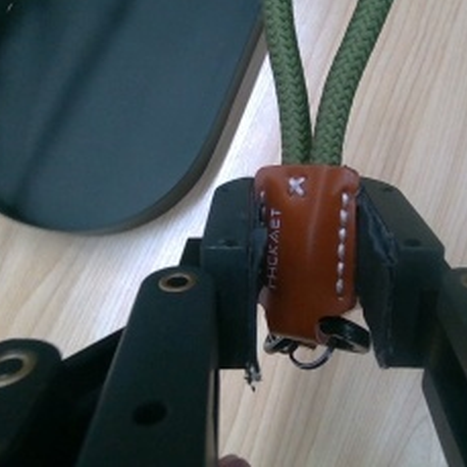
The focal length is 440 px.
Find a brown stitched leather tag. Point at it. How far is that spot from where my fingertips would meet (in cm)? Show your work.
Where the fingertips would meet: at (295, 203), depth ~ 10.8 cm
Brown stitched leather tag: at (306, 192), depth ~ 9.5 cm
Ahead = object depth - fingertip depth = 9.5 - 10.8 = -1.3 cm
Right of the fingertips ~ 0.2 cm
Down from the fingertips ~ -0.2 cm
Distance = sqrt(ahead**2 + right**2 + down**2) = sqrt((-1.3)**2 + 0.2**2 + (-0.2)**2) = 1.3 cm
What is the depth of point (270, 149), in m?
0.263
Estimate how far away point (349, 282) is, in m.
0.096
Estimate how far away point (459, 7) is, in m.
0.275
